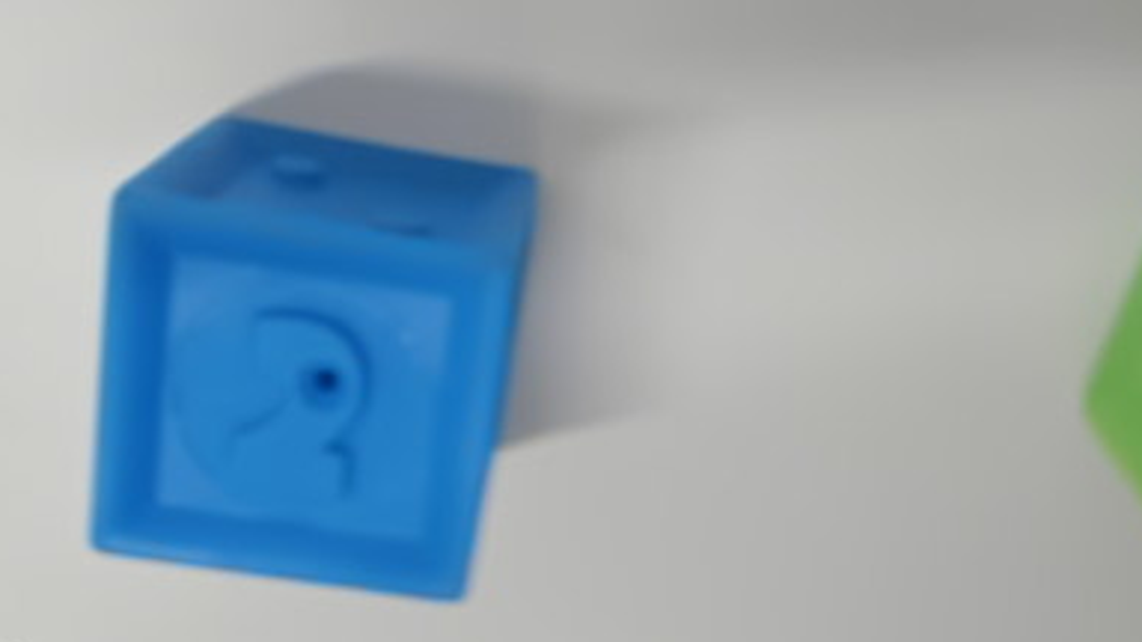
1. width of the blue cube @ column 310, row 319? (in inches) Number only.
2.1
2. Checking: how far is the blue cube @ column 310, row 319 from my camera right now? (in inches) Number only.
8.1
